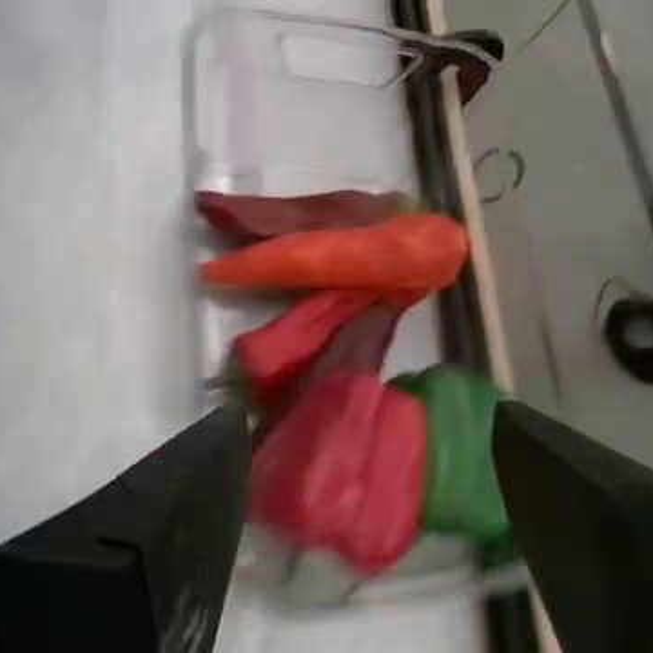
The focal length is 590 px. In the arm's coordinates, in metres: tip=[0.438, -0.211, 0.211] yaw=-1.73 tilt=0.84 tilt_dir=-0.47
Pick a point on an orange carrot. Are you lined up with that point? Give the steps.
Orange carrot: at (338, 254)
Spot straight below the gripper: (200, 533)
Error right in the picture: about 0.053 m
Error up in the picture: about 0.136 m
Picture right, in the arm's axes = (cos(yaw), sin(yaw)) = (cos(-1.73), sin(-1.73)) = (-0.159, -0.987)
Picture up, in the arm's axes = (-sin(yaw), cos(yaw)) = (0.987, -0.159)
Move = error right * picture right + error up * picture up = 0.053 * (-0.159, -0.987) + 0.136 * (0.987, -0.159) = (0.126, -0.074) m
New position = tip + move = (0.438, -0.211) + (0.126, -0.074) = (0.564, -0.285) m
Distance to move = sqrt(0.126^2 + (-0.074)^2) = 0.146 m
Lined up (within 0.02 m)? 0.146 >= 0.02, so no
